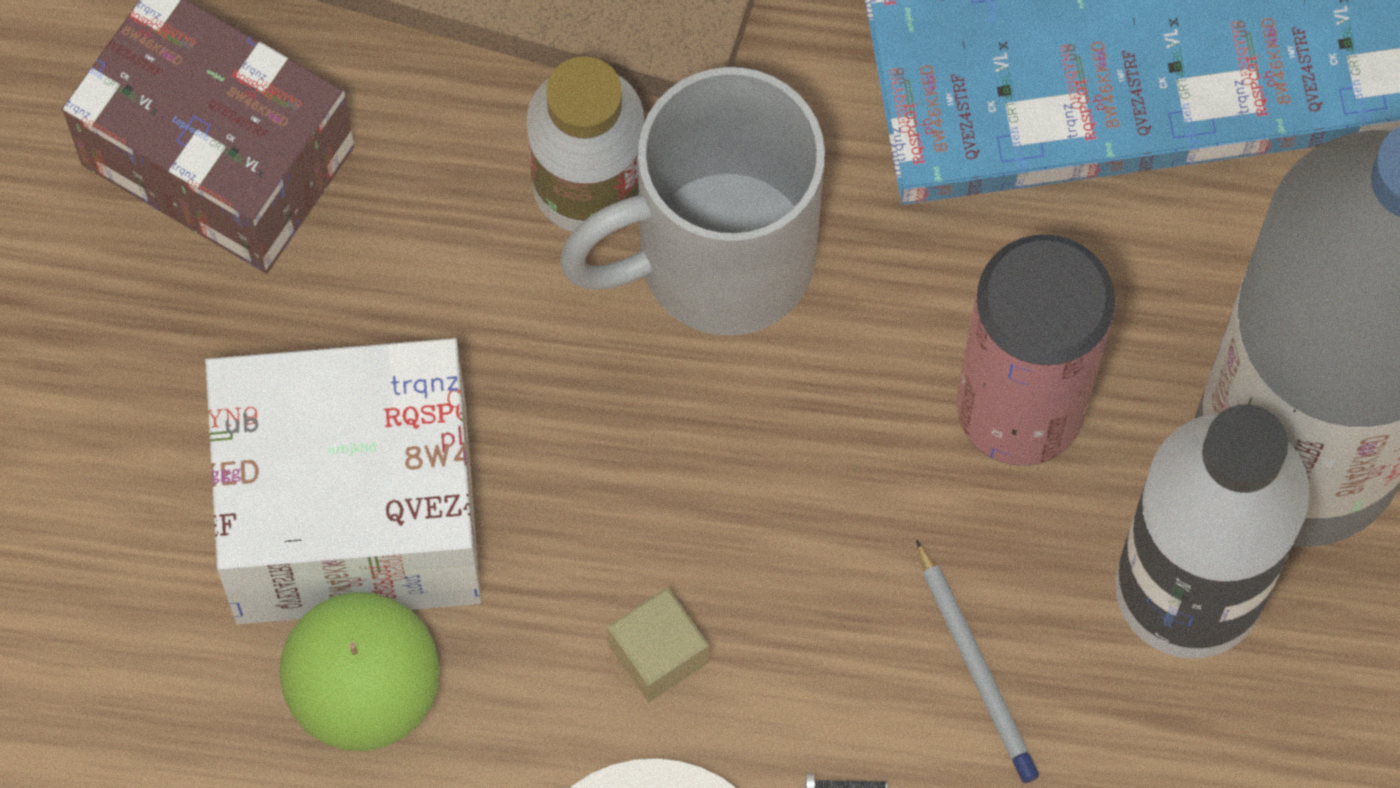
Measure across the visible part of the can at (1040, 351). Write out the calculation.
Actual size ≈ 5.2 cm
Endpoints: (968, 333), (1098, 366)
Apparent size = √((1098 − 968)² + (366 − 333)²) = 134 px
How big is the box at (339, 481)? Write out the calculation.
Actual size ≈ 10.0 cm
Endpoints: (213, 492), (470, 471)
Apparent size = √((470 − 213)² + (492 − 471)²) = 258 px
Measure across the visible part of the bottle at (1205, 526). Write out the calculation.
Actual size ≈ 6.0 cm
Endpoints: (1140, 498), (1285, 561)
Apparent size = √((1285 − 1140)² + (561 − 498)²) = 158 px
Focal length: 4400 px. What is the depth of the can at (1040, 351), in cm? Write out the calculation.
Depth = focal length × actual size / apparent size = 4400 × 5.2 / 134 = 170.7 cm
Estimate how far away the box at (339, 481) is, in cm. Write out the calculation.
Depth = focal length × actual size / apparent size = 4400 × 10.0 / 258 = 170.5 cm
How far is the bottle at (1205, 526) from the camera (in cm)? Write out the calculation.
Depth = focal length × actual size / apparent size = 4400 × 6.0 / 158 = 167.1 cm
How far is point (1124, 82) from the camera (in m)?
1.829
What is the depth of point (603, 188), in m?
1.780
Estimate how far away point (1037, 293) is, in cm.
167.6
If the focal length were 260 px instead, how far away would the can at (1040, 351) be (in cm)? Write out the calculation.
Depth = focal length × actual size / apparent size = 260 × 5.2 / 134 = 10.1 cm
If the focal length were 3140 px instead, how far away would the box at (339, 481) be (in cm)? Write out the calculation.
Depth = focal length × actual size / apparent size = 3140 × 10.0 / 258 = 121.7 cm
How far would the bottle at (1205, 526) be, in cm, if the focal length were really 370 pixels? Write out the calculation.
Depth = focal length × actual size / apparent size = 370 × 6.0 / 158 = 14.1 cm
